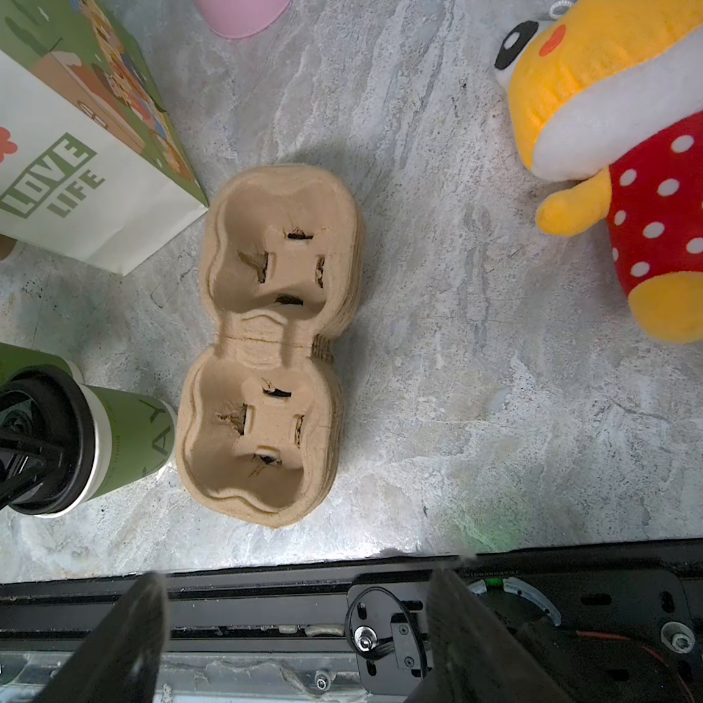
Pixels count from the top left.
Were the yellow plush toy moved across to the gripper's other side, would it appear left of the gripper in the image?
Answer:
yes
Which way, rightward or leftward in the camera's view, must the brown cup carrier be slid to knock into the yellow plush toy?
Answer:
rightward
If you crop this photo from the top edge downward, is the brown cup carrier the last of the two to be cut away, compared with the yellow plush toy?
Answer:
yes
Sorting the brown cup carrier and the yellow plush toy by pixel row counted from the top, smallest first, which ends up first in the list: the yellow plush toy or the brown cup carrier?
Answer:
the yellow plush toy
